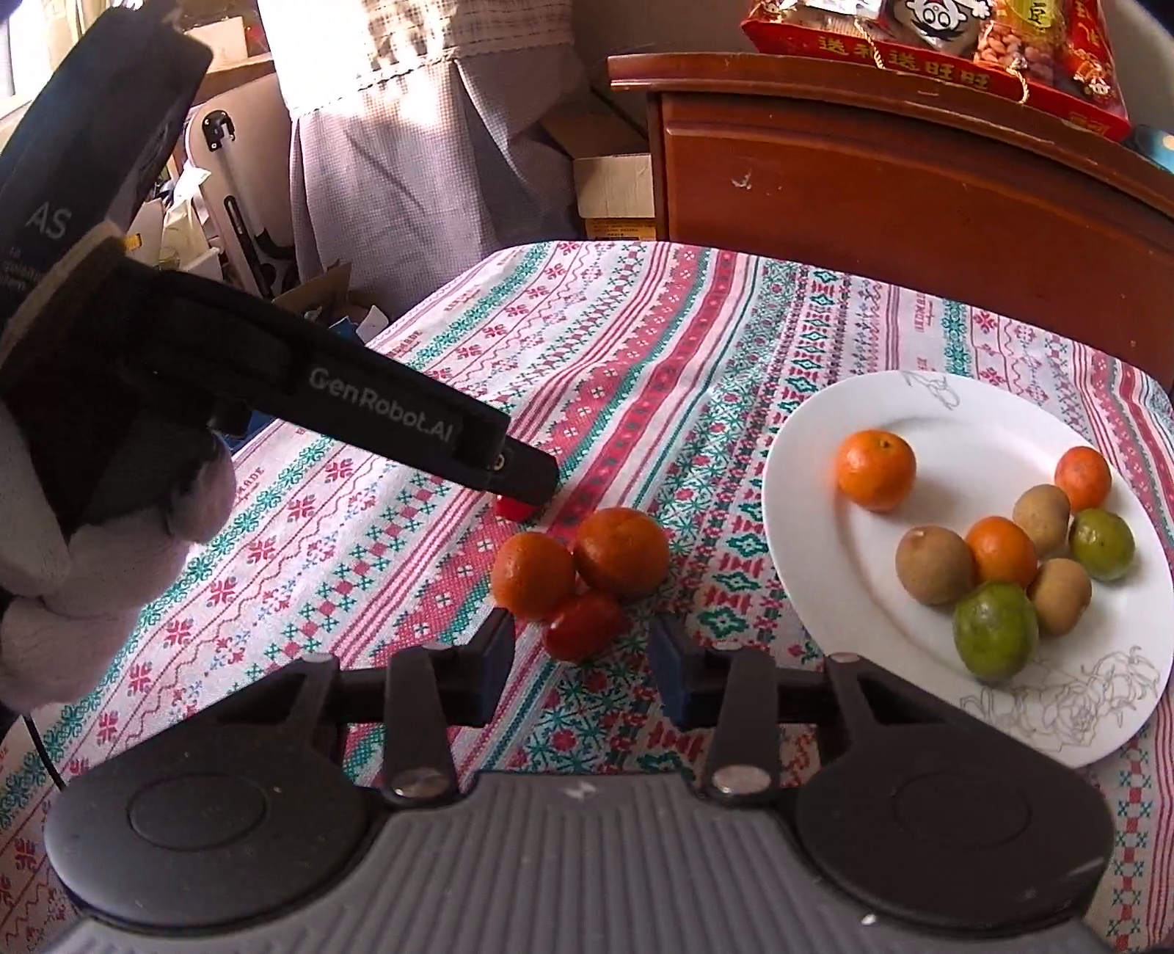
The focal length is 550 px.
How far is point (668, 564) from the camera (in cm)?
17.9
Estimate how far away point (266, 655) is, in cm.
17.7
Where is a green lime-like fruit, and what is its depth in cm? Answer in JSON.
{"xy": [996, 627], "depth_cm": 12.4}
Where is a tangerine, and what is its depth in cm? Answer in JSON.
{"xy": [874, 461], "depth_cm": 18.2}
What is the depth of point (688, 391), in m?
0.265
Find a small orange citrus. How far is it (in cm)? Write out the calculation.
Location: (532, 577)
Opposite edges: (497, 552), (566, 599)
Span in pixels = √((566 − 497)² + (599 − 552)²) = 83 px
Actual span ≈ 2.7 cm
Depth = focal length × actual span / span in pixels = 550 × 2.7 / 83 = 17.9 cm
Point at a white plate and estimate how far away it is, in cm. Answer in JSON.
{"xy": [984, 445], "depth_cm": 20.9}
